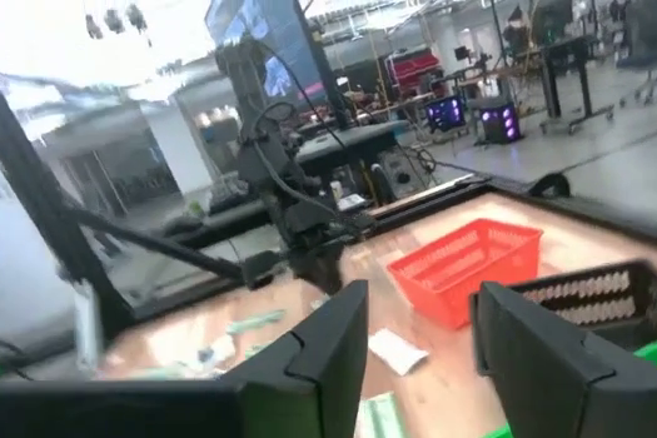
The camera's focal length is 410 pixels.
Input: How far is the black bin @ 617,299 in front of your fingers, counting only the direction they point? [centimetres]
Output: The black bin @ 617,299: 21.5 cm.
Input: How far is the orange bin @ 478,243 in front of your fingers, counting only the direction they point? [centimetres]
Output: The orange bin @ 478,243: 40.1 cm.
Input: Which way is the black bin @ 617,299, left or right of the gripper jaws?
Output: right
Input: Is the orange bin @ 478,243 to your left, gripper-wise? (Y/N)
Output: N.
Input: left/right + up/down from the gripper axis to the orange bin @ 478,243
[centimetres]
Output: Move 10.6 cm to the right and 15.4 cm down.
